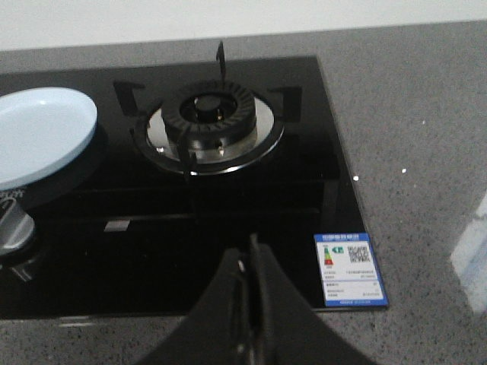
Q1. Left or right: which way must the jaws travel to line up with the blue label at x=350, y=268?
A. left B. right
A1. B

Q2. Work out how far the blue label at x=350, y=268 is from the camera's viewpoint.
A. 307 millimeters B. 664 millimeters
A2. A

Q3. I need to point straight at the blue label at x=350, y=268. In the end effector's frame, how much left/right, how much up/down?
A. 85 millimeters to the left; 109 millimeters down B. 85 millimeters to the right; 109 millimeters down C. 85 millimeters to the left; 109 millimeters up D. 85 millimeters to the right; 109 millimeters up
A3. B

